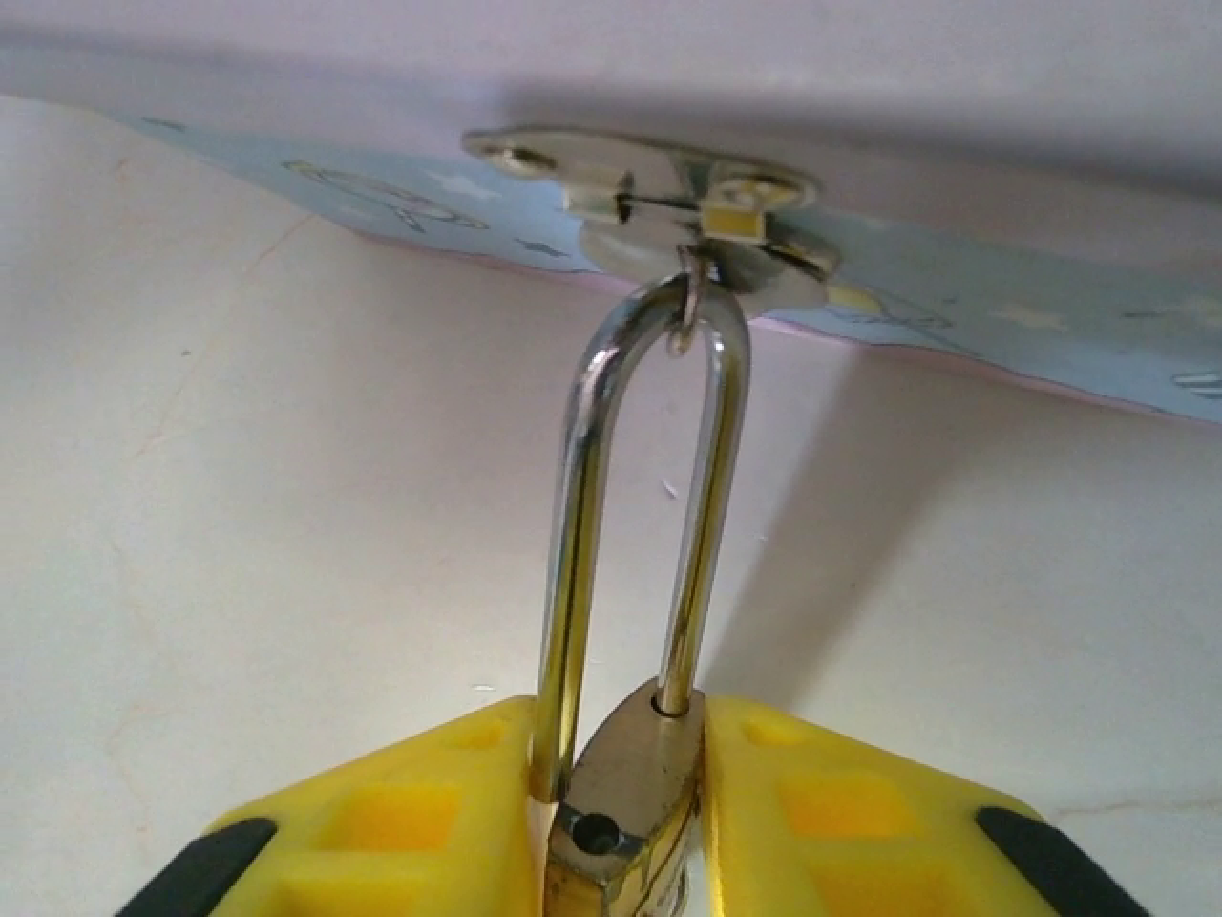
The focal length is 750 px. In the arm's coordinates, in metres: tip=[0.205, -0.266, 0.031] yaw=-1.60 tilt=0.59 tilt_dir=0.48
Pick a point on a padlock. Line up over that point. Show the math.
Padlock: pixel (640, 793)
Spot straight below the gripper: (624, 736)
Offset right in the image ≈ 0.004 m
Offset up in the image ≈ -0.003 m
Image right, in the arm's axes = (cos(yaw), sin(yaw)) = (cos(-1.60), sin(-1.60)) = (-0.029, -1.000)
Image up, in the arm's axes = (-sin(yaw), cos(yaw)) = (1.000, -0.029)
Move = offset right · image right + offset up · image up = 0.004 · (-0.029, -1.000) + (-0.003) · (1.000, -0.029) = (-0.003, -0.004) m
New position = tip + move = (0.205, -0.266) + (-0.003, -0.004) = (0.202, -0.270) m
Length of the move = √((-0.003)² + (-0.004)²) = 0.005 m
Already lined up (within 0.02 m)? 0.005 < 0.02, so yes
